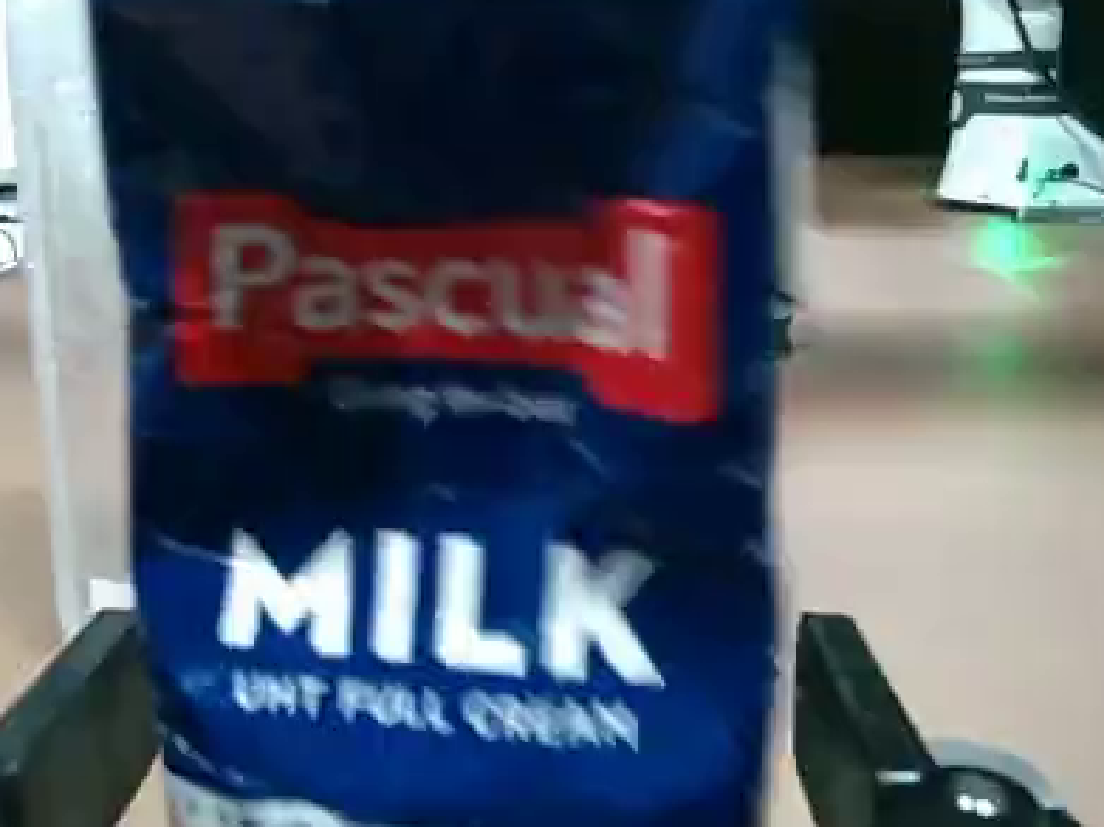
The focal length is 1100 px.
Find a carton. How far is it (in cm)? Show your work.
Pixel: (470, 427)
Edge pixels: (128, 412), (775, 412)
Apparent size = 775 - 128 = 647 px
Physical size ≈ 6.8 cm
Depth = focal length × physical size / apparent size = 1100 × 6.8 / 647 = 11.6 cm
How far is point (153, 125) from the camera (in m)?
0.11
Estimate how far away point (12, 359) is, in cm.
66.6
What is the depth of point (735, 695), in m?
0.11
